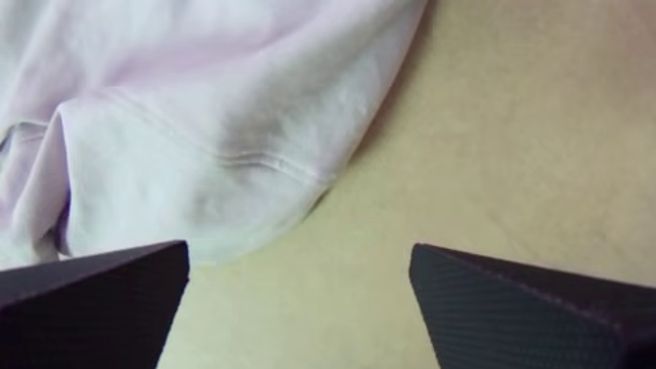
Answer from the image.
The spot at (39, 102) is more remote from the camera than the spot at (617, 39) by 0.085 meters.
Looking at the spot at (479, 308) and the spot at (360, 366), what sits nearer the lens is the spot at (479, 308).
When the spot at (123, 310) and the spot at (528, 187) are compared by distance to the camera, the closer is the spot at (123, 310).
